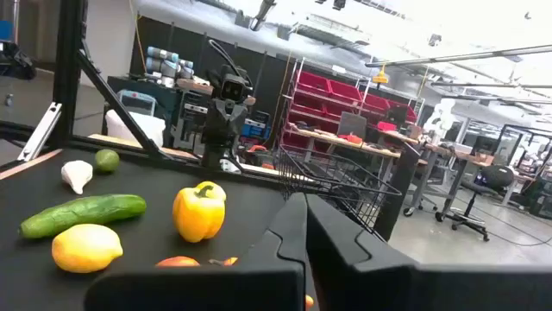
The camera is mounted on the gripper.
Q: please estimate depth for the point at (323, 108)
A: 428 centimetres
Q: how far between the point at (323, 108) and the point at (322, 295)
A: 433 centimetres
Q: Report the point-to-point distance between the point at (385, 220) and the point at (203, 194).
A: 188 centimetres
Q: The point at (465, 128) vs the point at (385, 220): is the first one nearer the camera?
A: no
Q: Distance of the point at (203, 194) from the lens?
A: 44 centimetres
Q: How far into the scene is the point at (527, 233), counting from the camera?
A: 386 centimetres
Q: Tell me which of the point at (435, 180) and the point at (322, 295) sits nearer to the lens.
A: the point at (322, 295)
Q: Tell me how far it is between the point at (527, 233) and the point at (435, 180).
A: 143 centimetres
